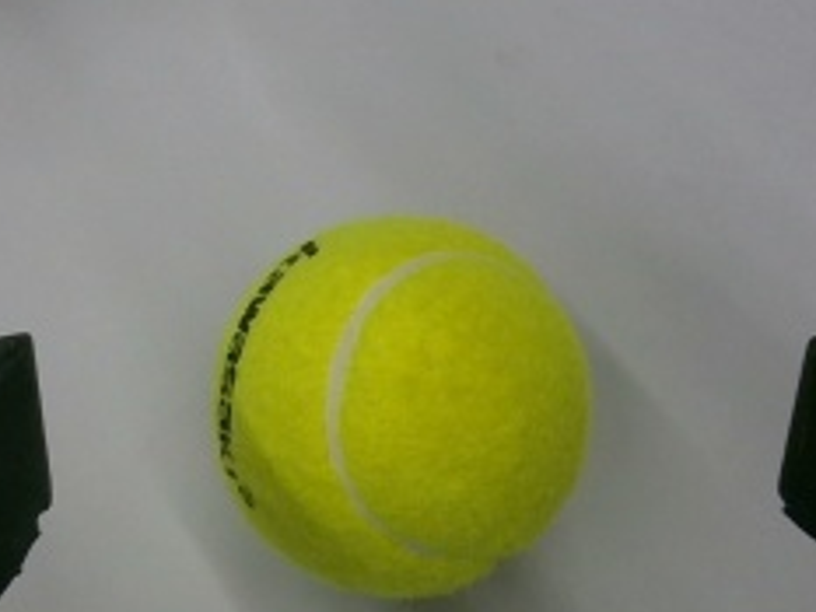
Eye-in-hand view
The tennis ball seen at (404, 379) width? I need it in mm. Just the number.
58
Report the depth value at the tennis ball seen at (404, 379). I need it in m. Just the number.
0.107
